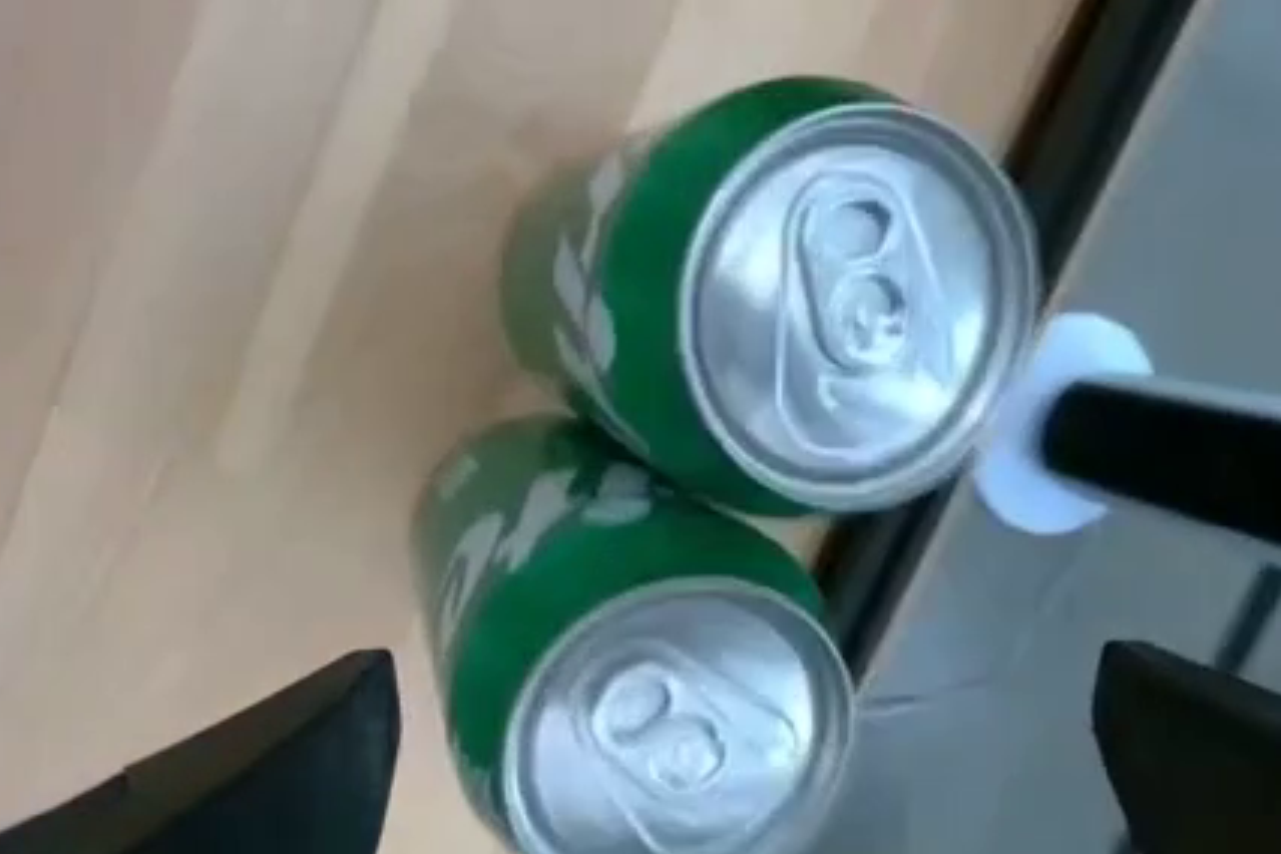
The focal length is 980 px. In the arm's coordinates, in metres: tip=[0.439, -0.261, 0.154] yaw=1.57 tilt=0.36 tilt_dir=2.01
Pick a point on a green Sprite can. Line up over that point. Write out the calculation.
Green Sprite can: at (638, 669)
Where the gripper would land: (652, 629)
Offset right in the image ≈ -0.002 m
Offset up in the image ≈ -0.005 m
Image right, in the arm's axes = (cos(yaw), sin(yaw)) = (cos(1.57), sin(1.57)) = (0.001, 1.000)
Image up, in the arm's axes = (-sin(yaw), cos(yaw)) = (-1.000, 0.001)
Move = offset right · image right + offset up · image up = -0.002 · (0.001, 1.000) + (-0.005) · (-1.000, 0.001) = (0.005, -0.002) m
Goal = tip + move = (0.439, -0.261) + (0.005, -0.002) = (0.444, -0.263) m
Distance to move = √(0.005² + (-0.002)²) = 0.005 m
Lined up before moving (within 0.02 m)? 0.005 < 0.02, so yes
